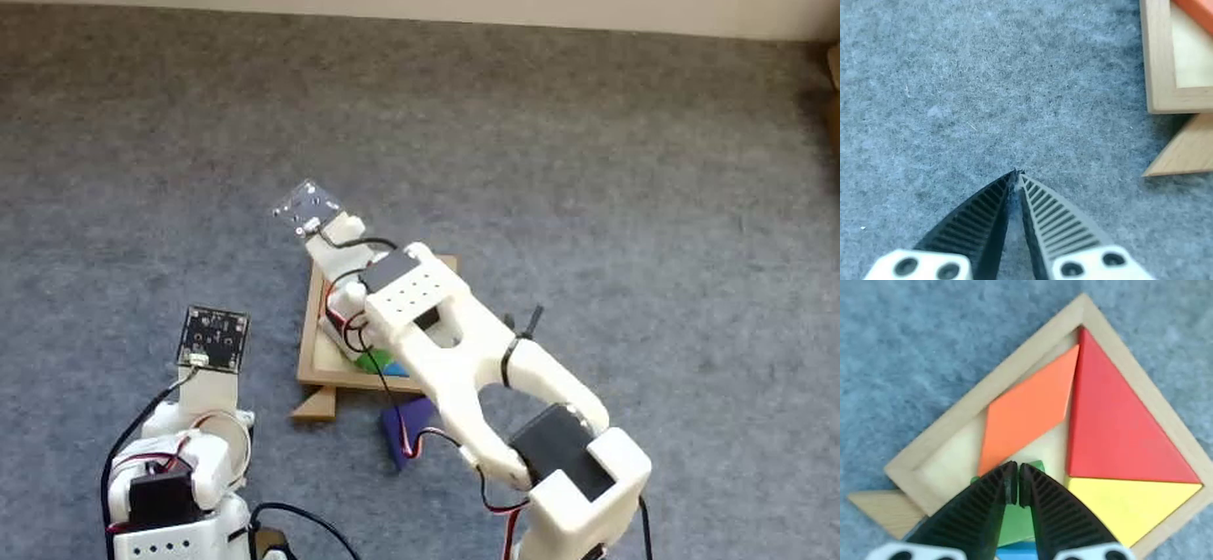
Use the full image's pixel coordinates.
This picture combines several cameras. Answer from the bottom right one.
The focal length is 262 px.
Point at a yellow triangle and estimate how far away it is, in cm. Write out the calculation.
Location: (1125, 504)
Edges: (1131, 546), (1135, 480)
Span in the image = √((1135 − 1131)² + (546 − 480)²) = 66 px
Physical span ≈ 3.5 cm
Distance from the camera = focal length × physical span ÷ span in the image = 262 × 3.5 ÷ 66 = 13.9 cm
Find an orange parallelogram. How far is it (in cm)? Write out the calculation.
Location: (1026, 411)
Edges: (1012, 387), (1043, 433)
Span in the image = √((1043 − 1012)² + (433 − 387)²) = 55 px
Physical span ≈ 2.6 cm
Distance from the camera = focal length × physical span ÷ span in the image = 262 × 2.6 ÷ 55 = 12.4 cm
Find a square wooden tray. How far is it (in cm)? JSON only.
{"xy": [992, 390], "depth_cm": 12.0}
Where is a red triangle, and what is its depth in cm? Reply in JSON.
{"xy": [1114, 431], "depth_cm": 12.7}
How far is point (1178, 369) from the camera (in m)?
0.13
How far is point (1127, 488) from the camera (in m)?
0.13
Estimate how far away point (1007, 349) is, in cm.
12.9
